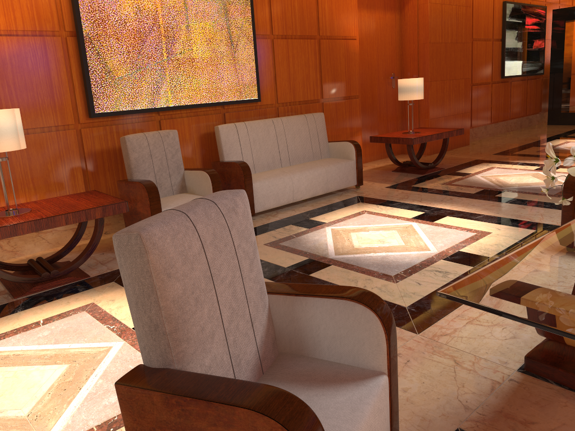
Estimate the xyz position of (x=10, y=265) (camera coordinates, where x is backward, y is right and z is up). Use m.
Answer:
(-3.74, -2.08, -0.53)

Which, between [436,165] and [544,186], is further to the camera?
[436,165]

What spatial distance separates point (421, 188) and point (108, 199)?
3610 millimetres

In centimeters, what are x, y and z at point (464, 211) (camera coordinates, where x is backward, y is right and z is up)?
(-479, 170, -15)

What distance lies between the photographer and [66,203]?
378 centimetres

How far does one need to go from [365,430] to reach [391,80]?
24.0 feet

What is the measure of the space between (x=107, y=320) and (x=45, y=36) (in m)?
2.65

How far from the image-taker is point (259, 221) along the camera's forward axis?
4935mm

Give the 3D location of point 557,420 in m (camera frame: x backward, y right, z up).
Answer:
(-1.88, 1.02, -0.85)

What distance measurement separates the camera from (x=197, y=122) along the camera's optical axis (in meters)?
5.33

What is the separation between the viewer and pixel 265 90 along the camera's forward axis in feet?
19.4

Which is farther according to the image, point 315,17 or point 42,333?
point 315,17

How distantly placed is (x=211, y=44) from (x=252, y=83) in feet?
2.20

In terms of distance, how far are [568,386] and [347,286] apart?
3.65 ft

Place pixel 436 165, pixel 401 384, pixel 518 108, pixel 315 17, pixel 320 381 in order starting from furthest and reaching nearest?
pixel 518 108, pixel 436 165, pixel 315 17, pixel 401 384, pixel 320 381

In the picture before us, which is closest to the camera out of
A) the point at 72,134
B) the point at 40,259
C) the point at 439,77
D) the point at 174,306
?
the point at 174,306

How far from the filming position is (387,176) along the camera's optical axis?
6.73 m

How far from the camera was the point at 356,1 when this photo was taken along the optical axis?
6834 mm

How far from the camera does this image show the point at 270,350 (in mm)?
1723

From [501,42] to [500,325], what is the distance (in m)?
8.61

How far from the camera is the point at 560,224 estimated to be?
4180mm

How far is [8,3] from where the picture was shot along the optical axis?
13.2 feet

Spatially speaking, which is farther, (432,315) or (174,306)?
(432,315)
